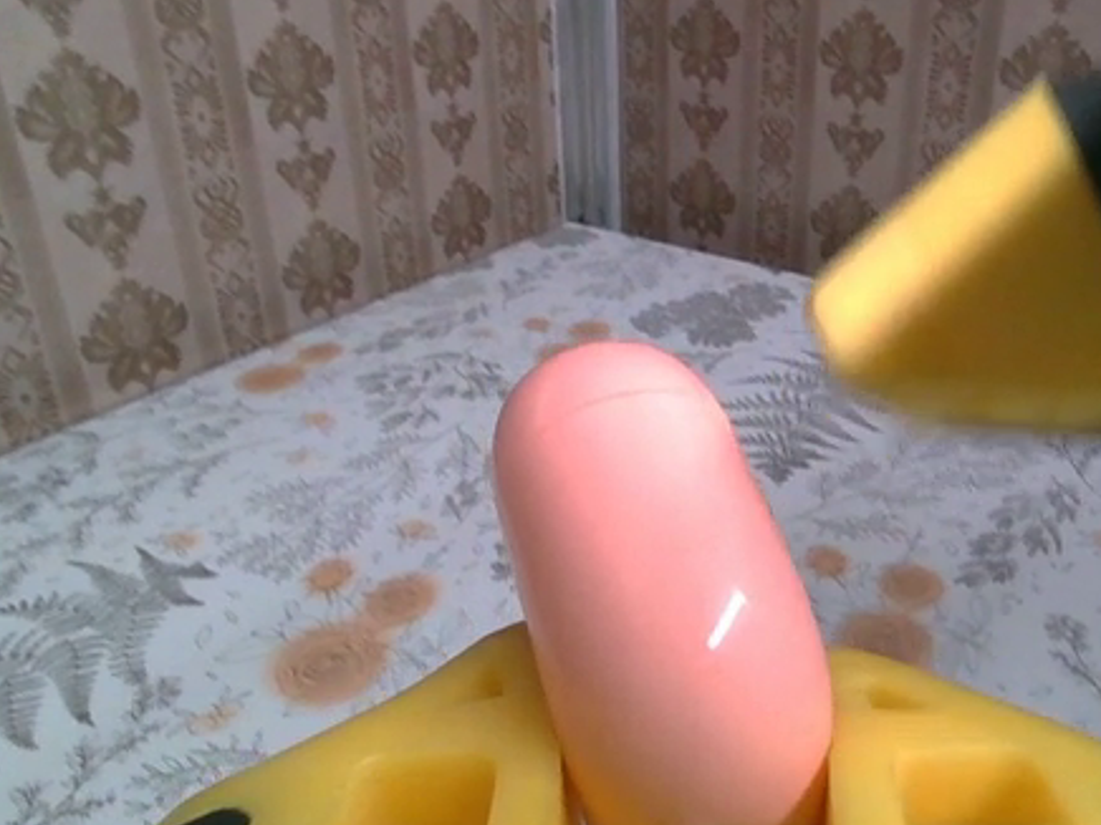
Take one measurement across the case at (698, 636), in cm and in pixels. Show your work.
Physical span ≈ 2.0 cm
Edges: (541, 682), (808, 604)
Span in the image = √((808 - 541)² + (682 - 604)²) = 278 px
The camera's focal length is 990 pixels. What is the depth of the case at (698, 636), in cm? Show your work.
Distance = focal length · physical span / span in the image = 990 · 2.0 / 278 = 7.1 cm
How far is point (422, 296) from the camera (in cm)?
72.3
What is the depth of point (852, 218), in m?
0.797
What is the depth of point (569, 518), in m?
0.071
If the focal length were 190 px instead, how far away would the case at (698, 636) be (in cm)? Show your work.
Distance = focal length · physical span / span in the image = 190 · 2.0 / 278 = 1.4 cm
